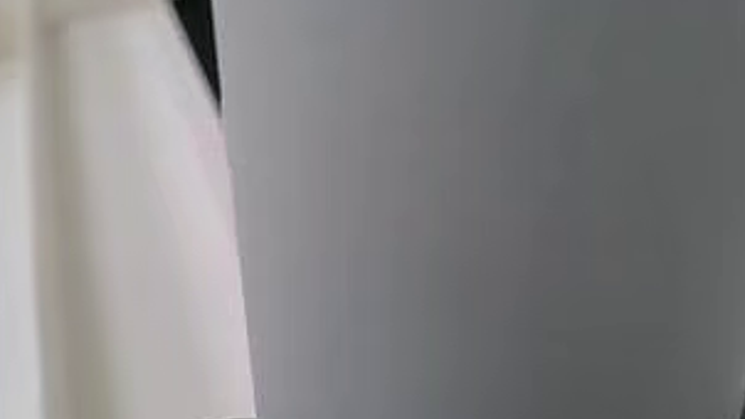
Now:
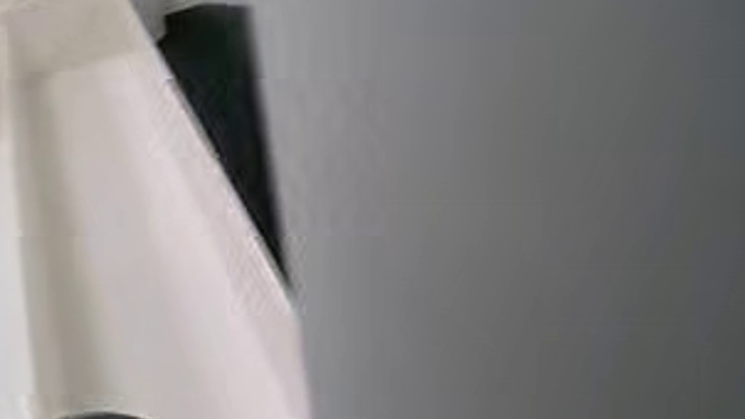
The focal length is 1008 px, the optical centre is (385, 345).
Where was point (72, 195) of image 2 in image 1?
[83, 138]
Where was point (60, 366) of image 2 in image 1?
[60, 286]
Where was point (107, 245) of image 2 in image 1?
[112, 184]
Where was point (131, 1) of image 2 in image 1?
out of view
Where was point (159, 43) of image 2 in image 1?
[175, 1]
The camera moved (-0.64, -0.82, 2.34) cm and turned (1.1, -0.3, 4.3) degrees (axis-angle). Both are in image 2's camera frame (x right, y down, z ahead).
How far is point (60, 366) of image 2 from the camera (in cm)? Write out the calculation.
Match in image 1: (60, 286)
Lens distortion: small
With the camera's turn undone = (60, 286) rotated by (-1.1, 0.3, -4.3) degrees = (63, 330)
Shift in y = 330 - 366 = -36 px
Pixels from centre = 330 - 345 = -15 px
Depth = (focal length * move down - pixels from centre * move ahead) / shift = (1008 * (-0.82) - (-15) * 2.34) / (-36) = (-826.56 - (-35.1)) / (-36) = -791.46 / (-36) = 22.0 cm
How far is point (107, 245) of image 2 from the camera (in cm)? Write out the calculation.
Match in image 1: (112, 184)
Lens distortion: small
With the camera's turn undone = (112, 184) rotated by (-1.1, 0.3, -4.3) degrees = (108, 225)
Shift in y = 225 - 245 = -20 px
Pixels from centre = 225 - 345 = -120 px
Depth = (focal length * move down - pixels from centre * move ahead) / shift = (1008 * (-0.82) - (-120) * 2.34) / (-20) = (-826.56 - (-280.8)) / (-20) = -545.76 / (-20) = 27.3 cm
